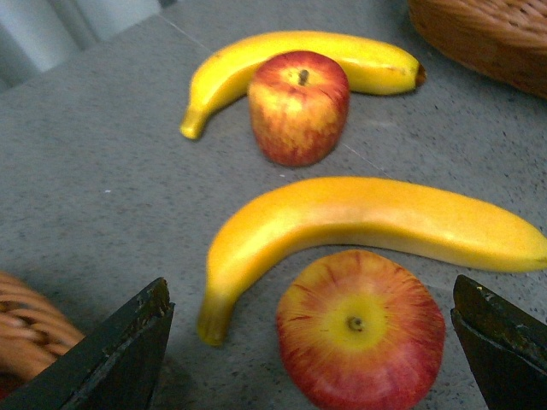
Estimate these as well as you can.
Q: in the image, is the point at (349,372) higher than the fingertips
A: no
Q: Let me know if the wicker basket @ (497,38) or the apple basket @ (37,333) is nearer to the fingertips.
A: apple basket
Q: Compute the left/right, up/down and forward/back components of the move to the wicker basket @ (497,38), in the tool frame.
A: 14.2 cm right, then 5.6 cm up, then 17.7 cm forward
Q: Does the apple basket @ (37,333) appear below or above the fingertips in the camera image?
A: below
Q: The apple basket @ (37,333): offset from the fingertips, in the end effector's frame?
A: 10.3 cm left, then 4.1 cm down, then 1.5 cm forward
